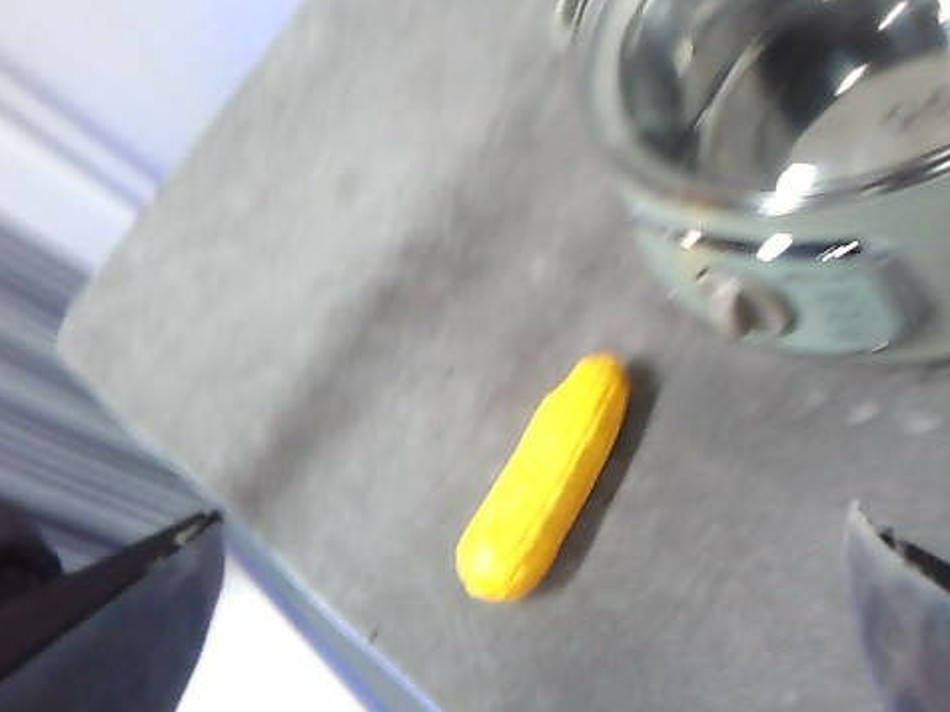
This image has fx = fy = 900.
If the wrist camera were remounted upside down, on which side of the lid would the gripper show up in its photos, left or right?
Right

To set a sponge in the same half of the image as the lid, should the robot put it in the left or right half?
Right

